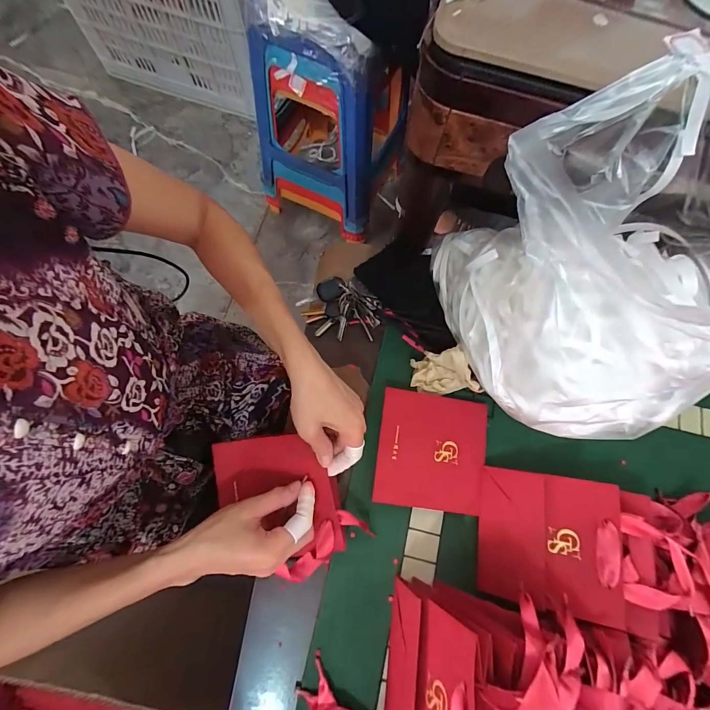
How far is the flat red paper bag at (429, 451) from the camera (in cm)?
43.0
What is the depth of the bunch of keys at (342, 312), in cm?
48.7
